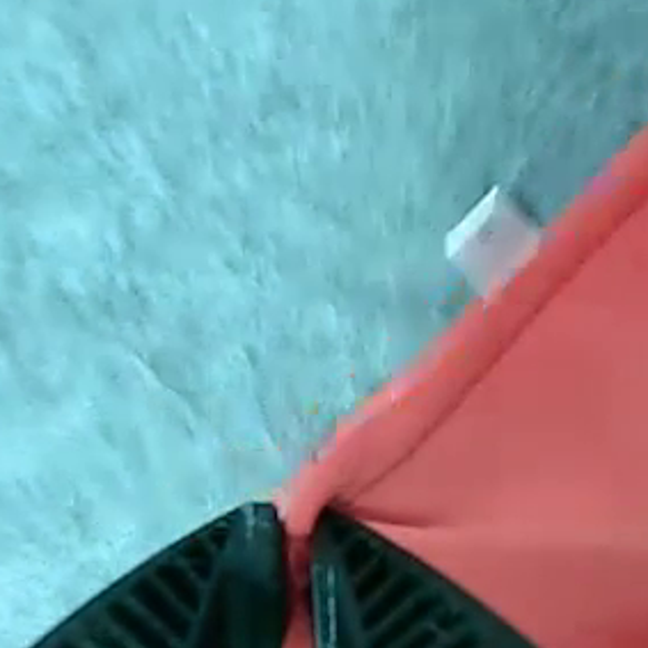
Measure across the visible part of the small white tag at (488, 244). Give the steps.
Actual size ~ 1.6 cm
Endpoints: (462, 270), (522, 211)
Size in pixels = sqrt((522 - 462)**2 + (270 - 211)**2) = 84 px
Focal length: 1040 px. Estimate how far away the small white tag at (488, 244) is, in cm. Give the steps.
Depth = focal length * actual size / size in pixels = 1040 * 1.6 / 84 = 19.8 cm
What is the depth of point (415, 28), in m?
0.196
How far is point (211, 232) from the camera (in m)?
0.208
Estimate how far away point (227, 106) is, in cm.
20.1
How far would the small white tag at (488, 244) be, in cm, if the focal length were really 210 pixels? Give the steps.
Depth = focal length * actual size / size in pixels = 210 * 1.6 / 84 = 4.0 cm
